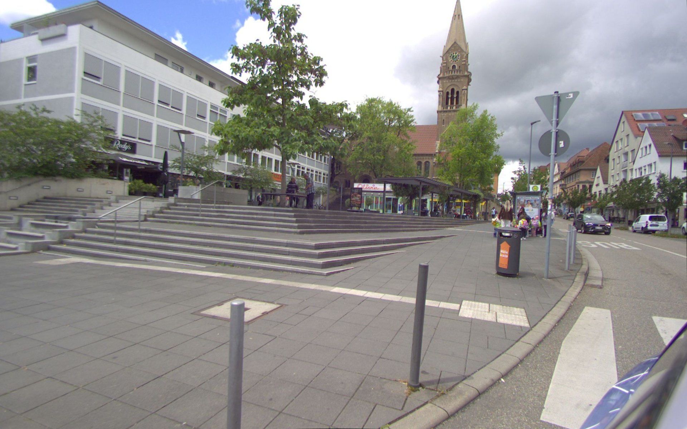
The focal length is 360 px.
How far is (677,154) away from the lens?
43.7m

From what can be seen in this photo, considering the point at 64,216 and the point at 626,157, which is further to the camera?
the point at 626,157

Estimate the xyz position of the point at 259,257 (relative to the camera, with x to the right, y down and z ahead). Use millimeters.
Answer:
(-1860, 1060, 8282)

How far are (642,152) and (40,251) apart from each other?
66.2 meters

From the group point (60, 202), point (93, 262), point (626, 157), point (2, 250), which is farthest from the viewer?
point (626, 157)

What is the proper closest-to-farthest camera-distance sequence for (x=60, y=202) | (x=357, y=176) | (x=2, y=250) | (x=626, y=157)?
(x=2, y=250)
(x=60, y=202)
(x=626, y=157)
(x=357, y=176)

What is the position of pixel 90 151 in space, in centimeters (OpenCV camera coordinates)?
(-1483, -341, 2122)

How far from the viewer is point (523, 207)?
18.2 metres

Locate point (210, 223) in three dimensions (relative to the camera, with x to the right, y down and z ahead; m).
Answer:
(-4.36, 0.44, 12.06)

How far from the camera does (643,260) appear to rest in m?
11.9

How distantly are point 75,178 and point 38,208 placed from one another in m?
3.64

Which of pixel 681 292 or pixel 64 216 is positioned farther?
pixel 64 216

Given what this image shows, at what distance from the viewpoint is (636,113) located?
56.1 m

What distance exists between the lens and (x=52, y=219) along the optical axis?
13005 mm

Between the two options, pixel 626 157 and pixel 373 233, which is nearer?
pixel 373 233

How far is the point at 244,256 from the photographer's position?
8.46m

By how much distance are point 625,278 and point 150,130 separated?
3147cm

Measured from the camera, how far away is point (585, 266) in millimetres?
9411

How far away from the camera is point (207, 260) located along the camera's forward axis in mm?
8460

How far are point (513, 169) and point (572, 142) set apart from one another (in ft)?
90.1

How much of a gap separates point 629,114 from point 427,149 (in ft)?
114

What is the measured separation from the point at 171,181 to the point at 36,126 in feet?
45.5

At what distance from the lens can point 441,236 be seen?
611 inches
